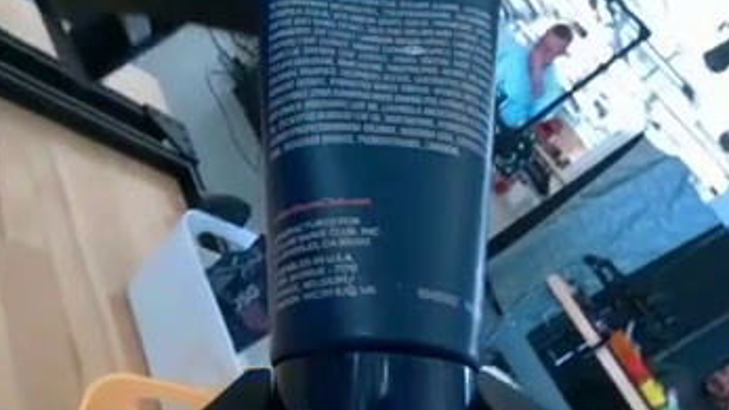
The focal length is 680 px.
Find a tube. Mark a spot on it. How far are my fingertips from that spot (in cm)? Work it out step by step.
Where the fingertips would meet: at (374, 401), depth ≈ 10.9 cm
Tube: at (379, 30), depth ≈ 9.3 cm
Ahead = object depth − fingertip depth = 9.3 − 10.9 = -1.6 cm
Right of the fingertips ≈ -0.1 cm
Down from the fingertips ≈ -5.3 cm
Distance = √(ahead² + right² + down²) = √((-1.6)² + (-0.1)² + (-5.3)²) = 5.5 cm
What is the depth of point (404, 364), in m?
0.09
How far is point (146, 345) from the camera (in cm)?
51.9
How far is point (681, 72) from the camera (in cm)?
366.8
